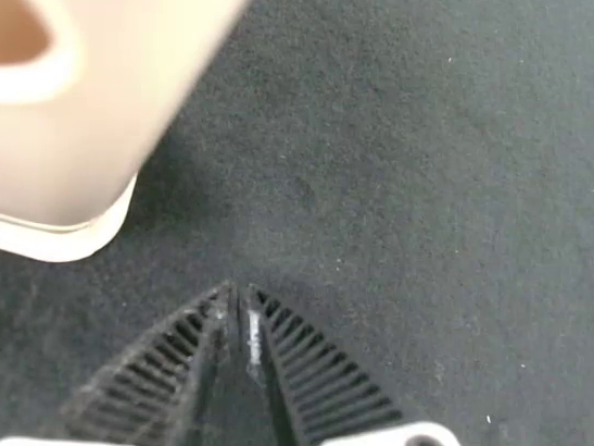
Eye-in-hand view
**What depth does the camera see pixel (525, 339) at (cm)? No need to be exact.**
18 centimeters

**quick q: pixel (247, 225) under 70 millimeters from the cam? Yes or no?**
no

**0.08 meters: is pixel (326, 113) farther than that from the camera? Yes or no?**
yes

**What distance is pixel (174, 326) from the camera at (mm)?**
107 millimeters

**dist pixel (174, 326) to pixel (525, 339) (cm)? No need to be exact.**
13 centimeters

